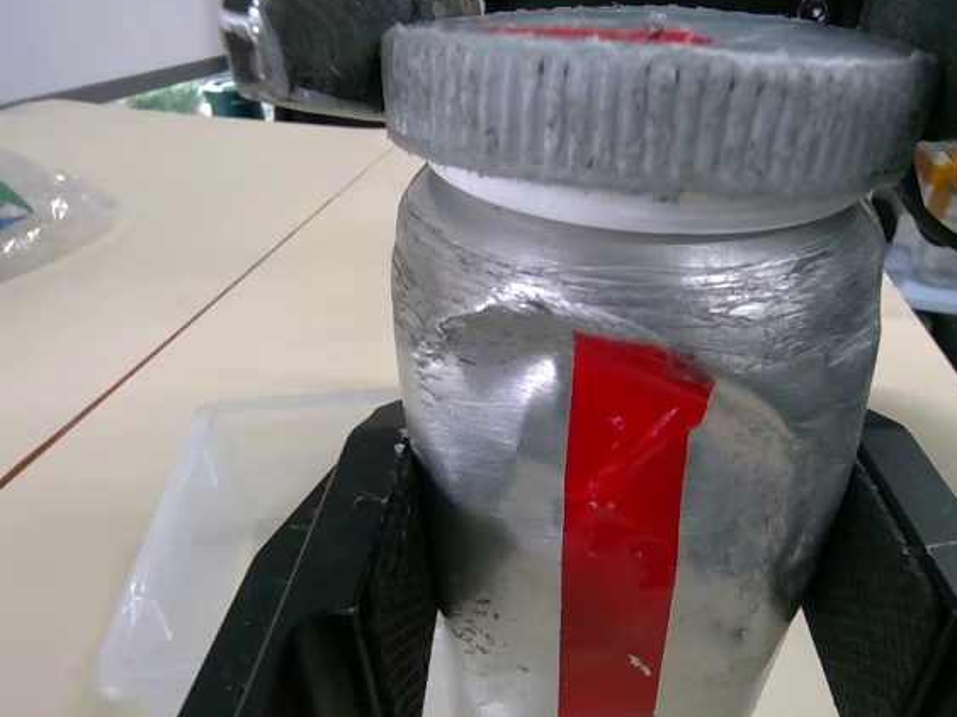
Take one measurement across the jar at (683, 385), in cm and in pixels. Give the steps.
True size ≈ 4.6 cm
Edge pixels: (402, 385), (869, 385)
Apparent size = 869 - 402 = 467 px
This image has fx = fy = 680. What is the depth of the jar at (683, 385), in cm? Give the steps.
Distance = focal length · true size / apparent size = 680 · 4.6 / 467 = 6.7 cm
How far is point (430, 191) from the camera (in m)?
0.062
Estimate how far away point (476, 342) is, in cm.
6.1
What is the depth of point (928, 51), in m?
0.064
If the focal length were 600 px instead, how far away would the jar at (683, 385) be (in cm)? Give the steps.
Distance = focal length · true size / apparent size = 600 · 4.6 / 467 = 5.9 cm
